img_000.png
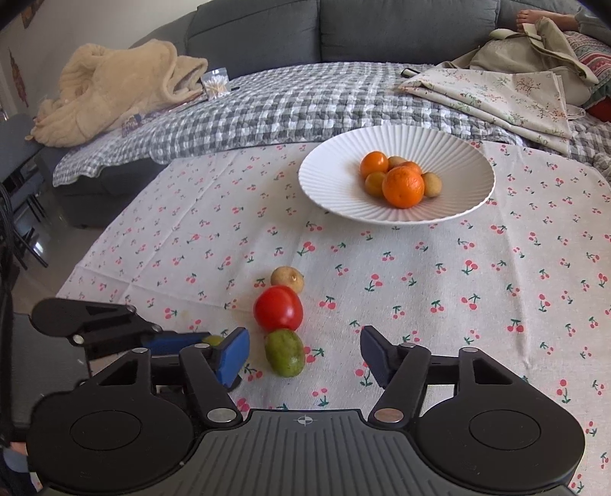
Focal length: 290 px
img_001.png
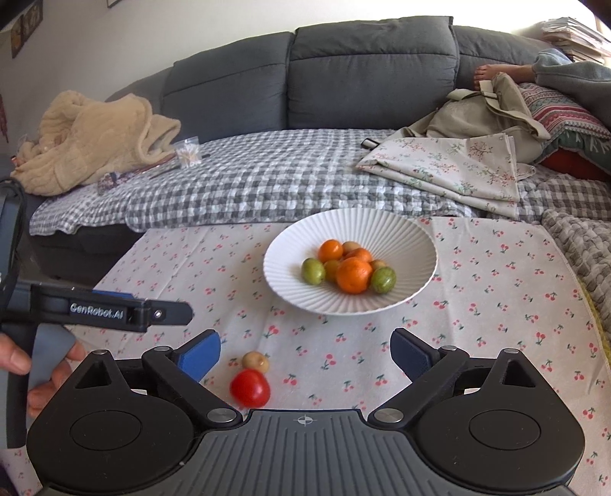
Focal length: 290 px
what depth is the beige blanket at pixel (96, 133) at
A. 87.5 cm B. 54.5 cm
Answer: A
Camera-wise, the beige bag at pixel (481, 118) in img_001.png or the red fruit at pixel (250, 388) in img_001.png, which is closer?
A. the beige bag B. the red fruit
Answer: B
